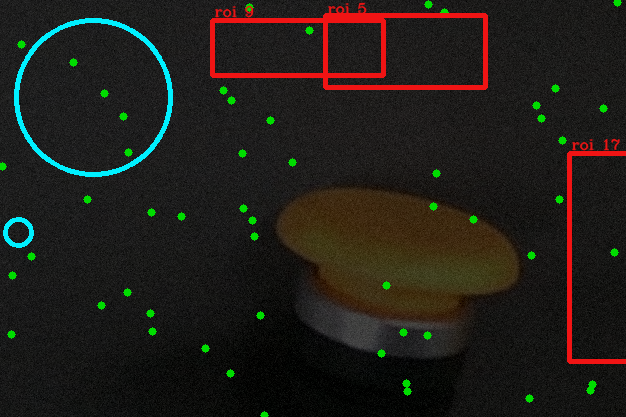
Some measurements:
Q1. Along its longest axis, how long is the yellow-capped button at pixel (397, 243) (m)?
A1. 0.039 meters

